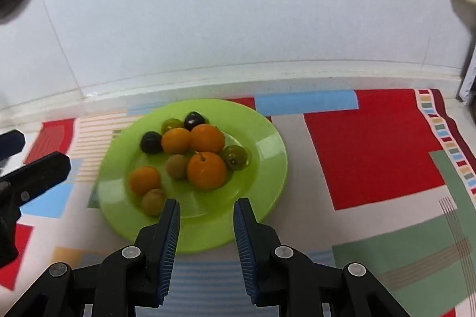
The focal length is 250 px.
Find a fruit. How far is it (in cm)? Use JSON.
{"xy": [207, 170], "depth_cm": 24.1}
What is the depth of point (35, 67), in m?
0.332
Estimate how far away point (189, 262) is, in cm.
20.7
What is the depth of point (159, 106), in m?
0.362
